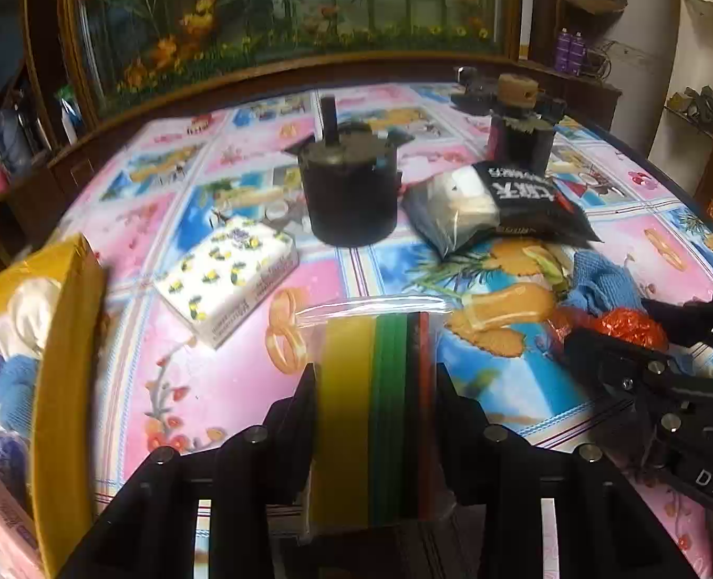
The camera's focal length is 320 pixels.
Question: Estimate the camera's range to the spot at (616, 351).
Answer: About 93 mm

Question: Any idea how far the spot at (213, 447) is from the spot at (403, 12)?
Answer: About 1453 mm

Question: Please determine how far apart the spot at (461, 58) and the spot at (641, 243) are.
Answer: About 1212 mm

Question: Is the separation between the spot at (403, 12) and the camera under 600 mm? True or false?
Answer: False

